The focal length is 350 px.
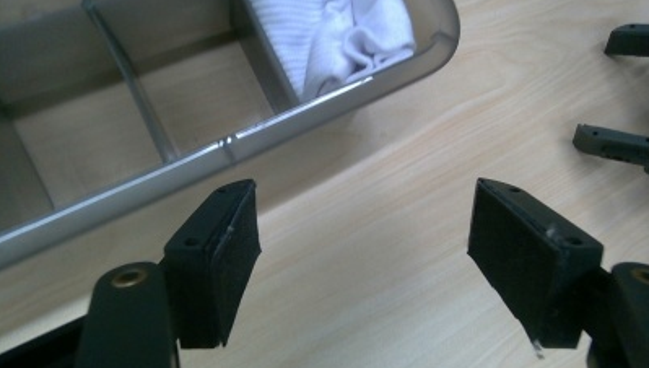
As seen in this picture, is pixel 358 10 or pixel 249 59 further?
pixel 249 59

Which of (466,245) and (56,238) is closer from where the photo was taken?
(56,238)

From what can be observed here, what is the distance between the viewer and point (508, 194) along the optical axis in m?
0.088

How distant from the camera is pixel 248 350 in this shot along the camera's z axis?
184 millimetres

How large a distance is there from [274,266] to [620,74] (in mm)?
300

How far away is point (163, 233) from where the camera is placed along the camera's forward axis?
0.179m

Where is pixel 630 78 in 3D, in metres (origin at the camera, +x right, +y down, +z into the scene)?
(0.241, -0.083, 0.272)

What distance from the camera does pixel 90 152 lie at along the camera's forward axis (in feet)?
0.569

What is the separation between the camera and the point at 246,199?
94mm

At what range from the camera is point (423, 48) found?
0.138m

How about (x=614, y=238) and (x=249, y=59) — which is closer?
(x=249, y=59)

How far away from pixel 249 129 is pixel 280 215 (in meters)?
0.087

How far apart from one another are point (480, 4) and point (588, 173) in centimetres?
14.3

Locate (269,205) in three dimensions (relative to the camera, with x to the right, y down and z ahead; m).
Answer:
(-0.030, 0.012, 0.193)

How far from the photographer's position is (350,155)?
20.8cm

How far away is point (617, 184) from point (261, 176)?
25.8 cm

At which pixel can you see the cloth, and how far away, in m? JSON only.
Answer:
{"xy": [344, 25], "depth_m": 0.158}

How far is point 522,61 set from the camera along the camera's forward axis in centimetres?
24.6
